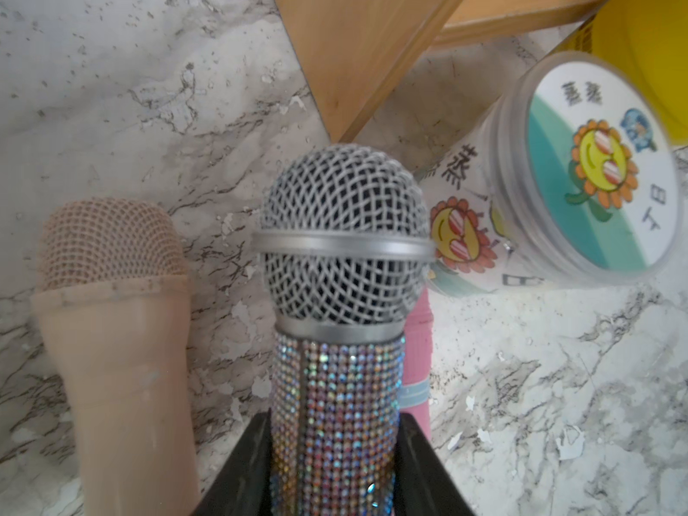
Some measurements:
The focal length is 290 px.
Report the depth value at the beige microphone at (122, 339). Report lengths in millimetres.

89 mm

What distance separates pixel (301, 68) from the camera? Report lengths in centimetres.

17.3 cm

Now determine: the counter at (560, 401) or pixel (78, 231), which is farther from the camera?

The counter at (560, 401)

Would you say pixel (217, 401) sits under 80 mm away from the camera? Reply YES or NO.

NO

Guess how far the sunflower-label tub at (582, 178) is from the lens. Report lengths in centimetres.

10.3 cm

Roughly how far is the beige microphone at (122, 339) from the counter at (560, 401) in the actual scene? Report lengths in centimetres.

25.0 cm

